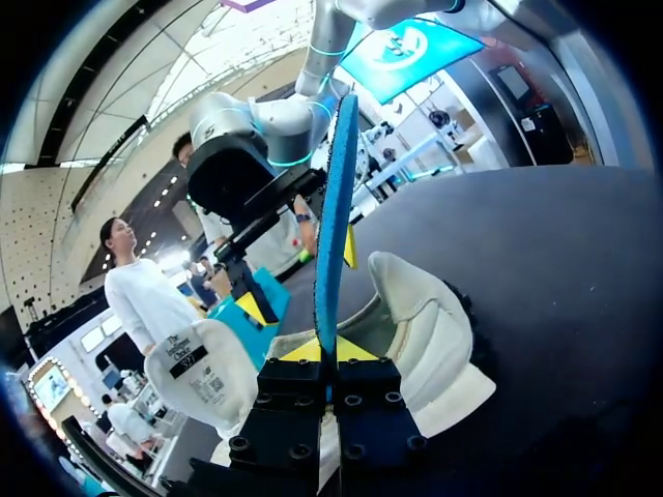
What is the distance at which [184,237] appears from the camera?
5593 mm

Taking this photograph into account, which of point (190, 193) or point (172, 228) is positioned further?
point (172, 228)

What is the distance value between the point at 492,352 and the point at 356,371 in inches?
5.19

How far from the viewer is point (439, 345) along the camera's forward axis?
0.334 ft

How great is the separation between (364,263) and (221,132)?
1.302 feet

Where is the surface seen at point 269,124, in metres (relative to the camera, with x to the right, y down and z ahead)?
(-0.092, -0.199, 0.288)

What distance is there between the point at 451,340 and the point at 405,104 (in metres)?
4.287

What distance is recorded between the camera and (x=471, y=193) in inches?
14.76

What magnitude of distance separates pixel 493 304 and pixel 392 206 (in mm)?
661

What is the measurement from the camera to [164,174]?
449.5cm

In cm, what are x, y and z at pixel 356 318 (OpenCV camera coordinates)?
(2.1, 4.9, 16.1)

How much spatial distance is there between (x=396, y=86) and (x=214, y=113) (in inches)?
50.25

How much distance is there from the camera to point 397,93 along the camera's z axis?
104.0 cm

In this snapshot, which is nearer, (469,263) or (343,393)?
(343,393)

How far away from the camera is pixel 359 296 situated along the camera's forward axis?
14.96 inches

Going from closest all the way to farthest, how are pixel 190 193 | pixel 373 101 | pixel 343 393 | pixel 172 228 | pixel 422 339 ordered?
pixel 343 393, pixel 422 339, pixel 190 193, pixel 373 101, pixel 172 228

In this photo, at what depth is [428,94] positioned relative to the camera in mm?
2435

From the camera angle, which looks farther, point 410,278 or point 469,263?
point 469,263

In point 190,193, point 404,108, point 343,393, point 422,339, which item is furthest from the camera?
point 404,108

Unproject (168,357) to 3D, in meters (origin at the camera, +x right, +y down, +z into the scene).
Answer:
(-0.115, 0.074, 0.111)

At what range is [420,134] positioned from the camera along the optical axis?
3.332 m

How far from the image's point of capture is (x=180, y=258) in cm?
564.9

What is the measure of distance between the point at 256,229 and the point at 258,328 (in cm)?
31.5
